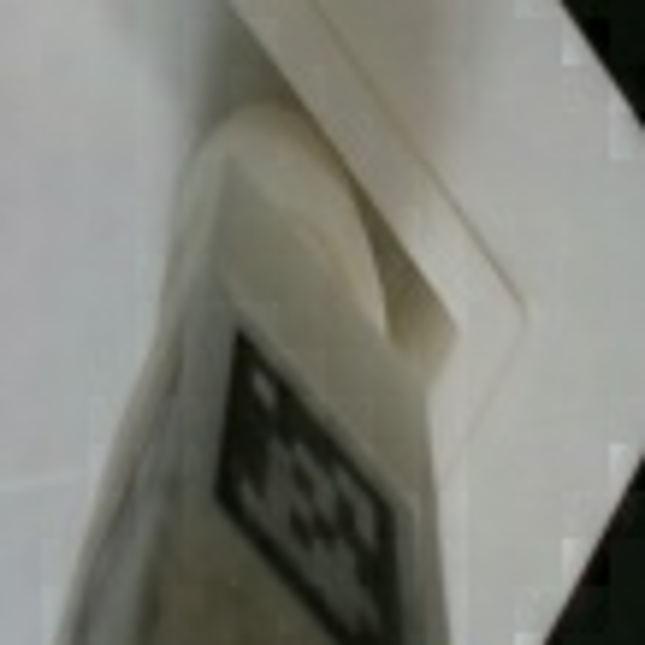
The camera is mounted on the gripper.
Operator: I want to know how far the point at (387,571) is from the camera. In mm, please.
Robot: 91 mm
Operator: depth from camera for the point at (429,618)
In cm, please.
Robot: 9.2 cm
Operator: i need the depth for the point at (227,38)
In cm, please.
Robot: 14.9 cm
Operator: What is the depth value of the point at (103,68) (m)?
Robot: 0.148 m
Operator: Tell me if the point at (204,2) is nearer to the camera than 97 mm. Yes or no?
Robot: No
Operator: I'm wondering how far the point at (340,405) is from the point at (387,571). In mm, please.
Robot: 16 mm
